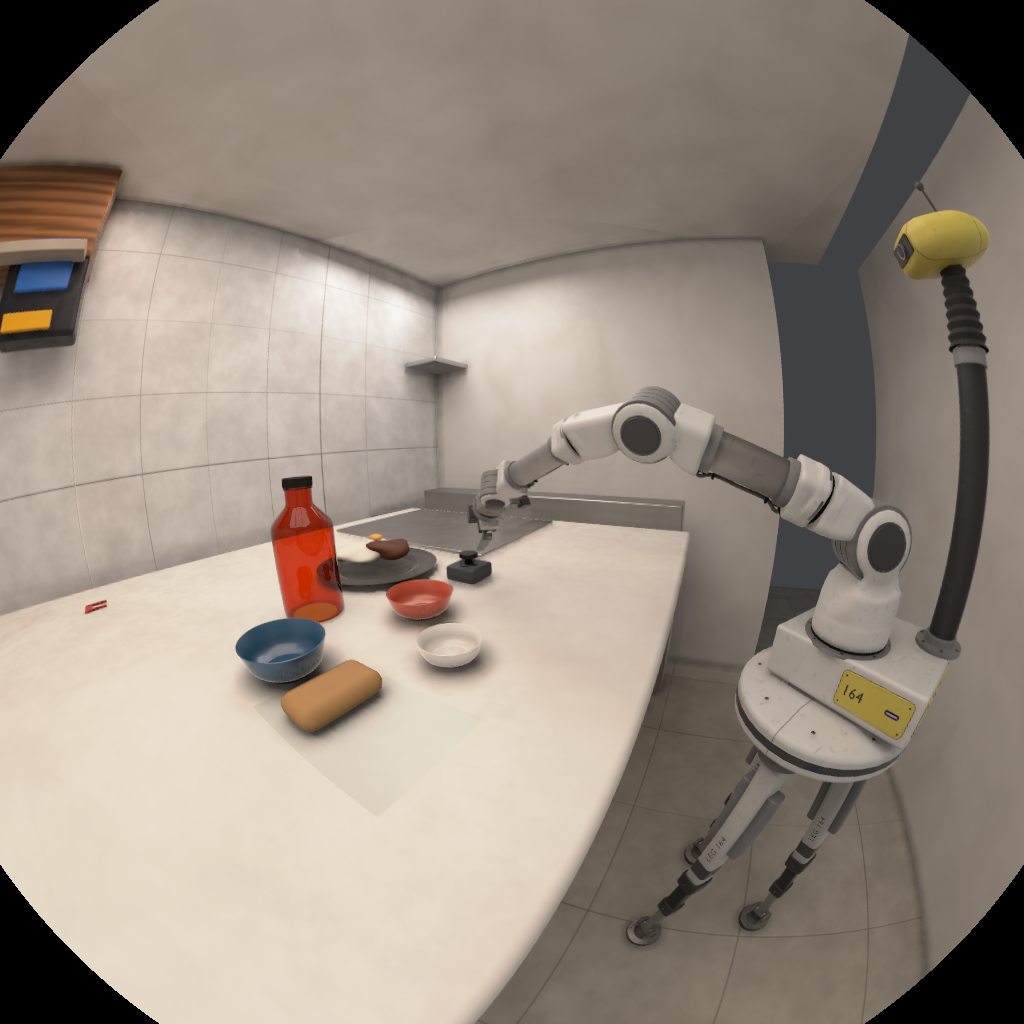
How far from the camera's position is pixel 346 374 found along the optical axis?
175.1 centimetres

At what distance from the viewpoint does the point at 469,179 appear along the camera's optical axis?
110.7 cm

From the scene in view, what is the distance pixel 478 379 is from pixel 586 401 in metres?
0.719

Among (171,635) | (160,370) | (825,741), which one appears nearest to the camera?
(825,741)

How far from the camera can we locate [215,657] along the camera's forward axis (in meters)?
0.502

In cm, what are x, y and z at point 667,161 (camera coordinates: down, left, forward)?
(-134.4, -59.6, 89.7)

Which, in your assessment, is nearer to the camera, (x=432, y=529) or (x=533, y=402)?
(x=432, y=529)

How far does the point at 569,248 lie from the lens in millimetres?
1742

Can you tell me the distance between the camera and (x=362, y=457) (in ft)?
6.292

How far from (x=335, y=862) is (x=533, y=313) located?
7.642 ft

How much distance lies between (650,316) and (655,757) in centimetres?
206.3

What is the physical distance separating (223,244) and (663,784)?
2.842 metres

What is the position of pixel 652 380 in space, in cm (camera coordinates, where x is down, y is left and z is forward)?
(-67.1, -71.7, 174.3)

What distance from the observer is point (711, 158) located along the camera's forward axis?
0.811 meters

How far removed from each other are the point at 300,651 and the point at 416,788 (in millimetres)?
366

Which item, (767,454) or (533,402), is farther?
(533,402)

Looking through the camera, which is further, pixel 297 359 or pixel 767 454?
pixel 297 359

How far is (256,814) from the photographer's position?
231mm

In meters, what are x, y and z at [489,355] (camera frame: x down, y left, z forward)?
(-0.964, 0.139, 2.169)

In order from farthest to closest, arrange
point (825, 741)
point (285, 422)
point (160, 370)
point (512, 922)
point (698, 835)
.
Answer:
point (285, 422), point (160, 370), point (698, 835), point (825, 741), point (512, 922)

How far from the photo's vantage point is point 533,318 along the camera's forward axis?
6.524ft

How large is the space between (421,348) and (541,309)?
2.662 feet

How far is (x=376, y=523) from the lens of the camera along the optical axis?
1.630 meters
